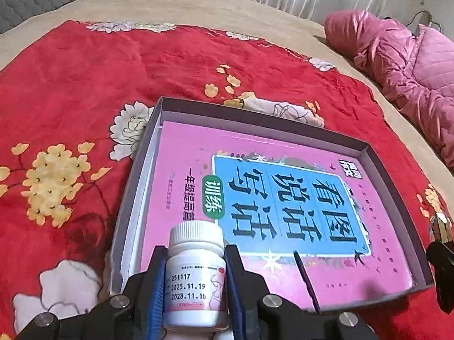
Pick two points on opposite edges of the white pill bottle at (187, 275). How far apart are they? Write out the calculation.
True span ≈ 2.4 cm
Edge pixels: (165, 276), (225, 275)
Apparent span = √((225 - 165)² + (276 - 275)²) = 60 px
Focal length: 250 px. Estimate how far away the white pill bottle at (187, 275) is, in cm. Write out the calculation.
Depth = focal length × true span / apparent span = 250 × 2.4 / 60 = 10.0 cm
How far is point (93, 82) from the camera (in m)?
0.317
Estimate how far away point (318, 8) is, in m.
1.986
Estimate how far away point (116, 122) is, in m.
0.264
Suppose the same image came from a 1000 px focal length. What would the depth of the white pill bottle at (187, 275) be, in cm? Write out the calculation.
Depth = focal length × true span / apparent span = 1000 × 2.4 / 60 = 40.0 cm
